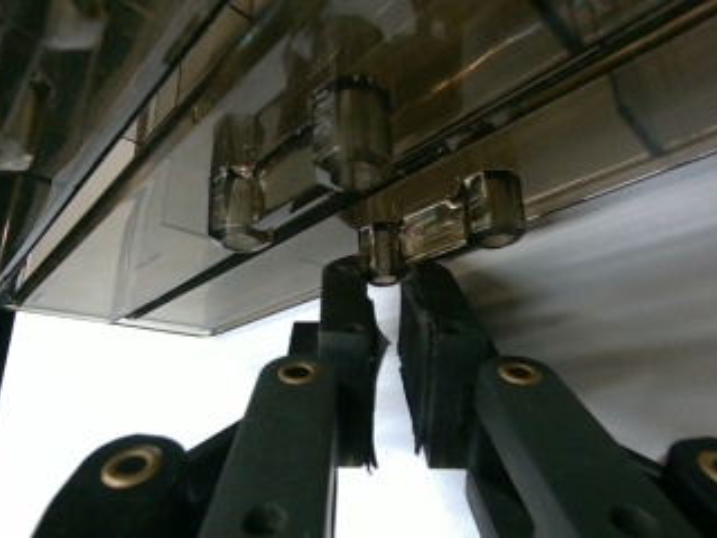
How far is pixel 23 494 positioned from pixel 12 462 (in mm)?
56

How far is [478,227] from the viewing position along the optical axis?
0.254 feet

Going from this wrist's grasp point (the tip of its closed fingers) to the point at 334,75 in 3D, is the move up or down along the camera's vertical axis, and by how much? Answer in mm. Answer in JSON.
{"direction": "up", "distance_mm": 29}

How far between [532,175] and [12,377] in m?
0.502

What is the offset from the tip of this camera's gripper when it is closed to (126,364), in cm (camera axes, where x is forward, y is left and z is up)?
(12.6, 12.1, -4.1)

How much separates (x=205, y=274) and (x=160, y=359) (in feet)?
0.384

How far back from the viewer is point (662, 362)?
78 millimetres

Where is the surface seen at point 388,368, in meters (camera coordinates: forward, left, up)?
(0.109, -0.007, -0.022)

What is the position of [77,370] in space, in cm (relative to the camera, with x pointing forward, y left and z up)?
(29.7, 17.6, -6.4)

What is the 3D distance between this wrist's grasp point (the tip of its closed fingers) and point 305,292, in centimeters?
2.6

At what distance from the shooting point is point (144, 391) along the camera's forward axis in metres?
0.217

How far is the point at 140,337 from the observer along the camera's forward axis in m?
0.233

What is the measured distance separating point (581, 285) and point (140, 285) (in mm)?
99

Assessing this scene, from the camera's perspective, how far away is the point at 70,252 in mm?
100

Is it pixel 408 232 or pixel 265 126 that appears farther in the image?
pixel 408 232

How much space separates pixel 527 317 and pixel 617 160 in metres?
0.033

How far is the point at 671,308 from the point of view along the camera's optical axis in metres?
0.079

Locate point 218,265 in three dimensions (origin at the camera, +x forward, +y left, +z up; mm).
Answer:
(108, 31, 1)

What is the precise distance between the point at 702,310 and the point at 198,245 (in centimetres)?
8.9

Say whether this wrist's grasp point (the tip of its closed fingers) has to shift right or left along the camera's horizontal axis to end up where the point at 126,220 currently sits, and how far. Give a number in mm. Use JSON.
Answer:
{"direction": "left", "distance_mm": 48}

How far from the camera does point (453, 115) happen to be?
0.066 meters

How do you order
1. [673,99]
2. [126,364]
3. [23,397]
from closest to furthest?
[673,99] < [126,364] < [23,397]

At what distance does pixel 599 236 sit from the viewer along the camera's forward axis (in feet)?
0.291

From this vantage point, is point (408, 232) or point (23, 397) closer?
point (408, 232)

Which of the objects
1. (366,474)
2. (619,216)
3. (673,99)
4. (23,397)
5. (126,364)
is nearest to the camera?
(673,99)

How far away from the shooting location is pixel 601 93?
0.064 m

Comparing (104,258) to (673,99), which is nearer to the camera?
(673,99)
